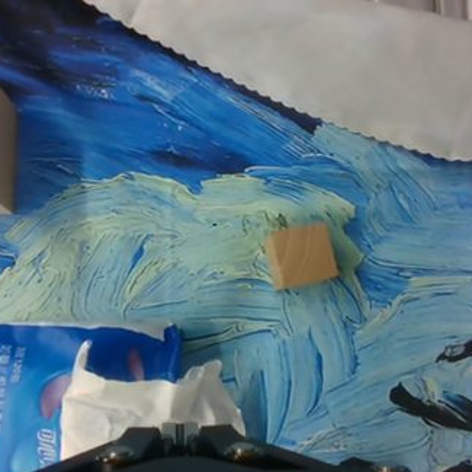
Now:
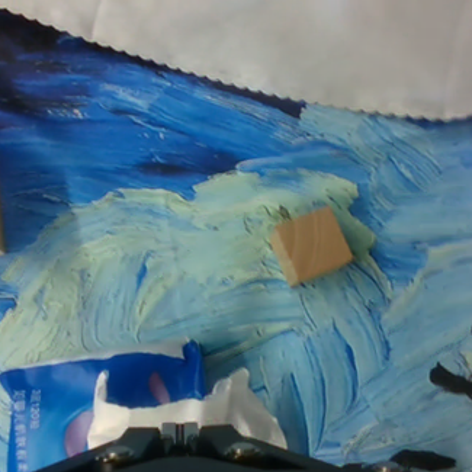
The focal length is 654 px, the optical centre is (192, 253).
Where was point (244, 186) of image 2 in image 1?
[249, 190]
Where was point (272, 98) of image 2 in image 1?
[291, 110]
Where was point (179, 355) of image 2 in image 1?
[159, 336]
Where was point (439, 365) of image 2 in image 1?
[400, 385]
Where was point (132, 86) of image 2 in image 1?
[161, 76]
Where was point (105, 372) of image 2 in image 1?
[88, 341]
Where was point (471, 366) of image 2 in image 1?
[430, 392]
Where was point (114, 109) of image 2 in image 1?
[139, 95]
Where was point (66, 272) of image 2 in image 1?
[66, 241]
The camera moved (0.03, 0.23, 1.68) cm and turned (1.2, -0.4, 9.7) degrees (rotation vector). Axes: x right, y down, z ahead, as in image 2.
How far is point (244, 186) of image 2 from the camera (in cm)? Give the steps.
In image 1: (249, 190)
Lens distortion: small
Corrected for the turn = (249, 190) rotated by (-1.2, 0.4, -9.7) degrees = (243, 195)
Parallax in y = 195 - 186 = 9 px, too small to triangulate
Depth ≈ 34.7 cm
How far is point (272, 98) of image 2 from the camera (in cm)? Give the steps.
In image 1: (291, 110)
Lens distortion: small
Corrected for the turn = (291, 110) rotated by (-1.2, 0.4, -9.7) degrees = (271, 109)
Parallax in y = 109 - 98 = 11 px
Pixels from centre = 109 - 253 = -144 px
Depth = (focal length · move down - pixels from centre · move ahead) / parallax = (654 · 0.23 - (-144) · 1.68) / 11 = (150.42 - (-241.92)) / 11 = 392.34 / 11 = 35.7 cm
